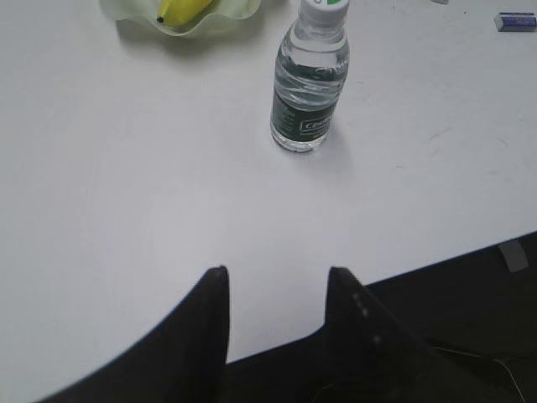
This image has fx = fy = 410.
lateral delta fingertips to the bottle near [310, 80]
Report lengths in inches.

1.1 in to the right.

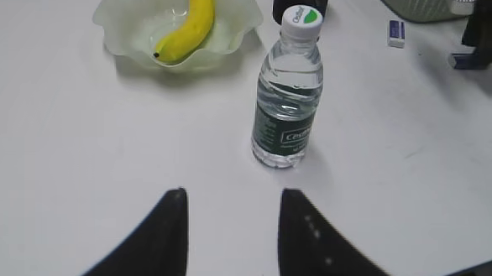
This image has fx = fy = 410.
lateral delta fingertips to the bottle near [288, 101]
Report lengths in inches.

2.1 in to the right.

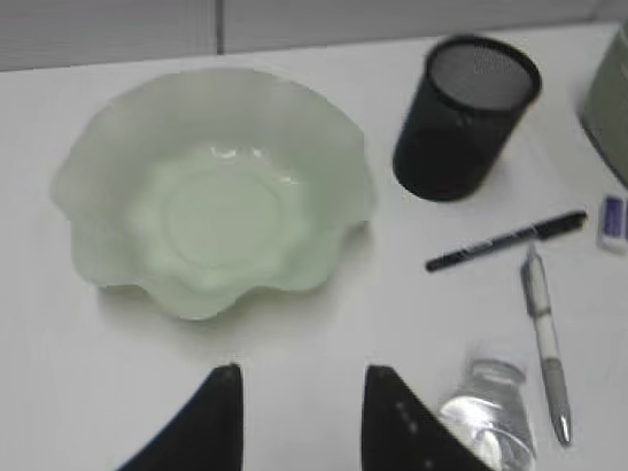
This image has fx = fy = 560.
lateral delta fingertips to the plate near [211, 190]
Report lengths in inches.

2.6 in to the left.

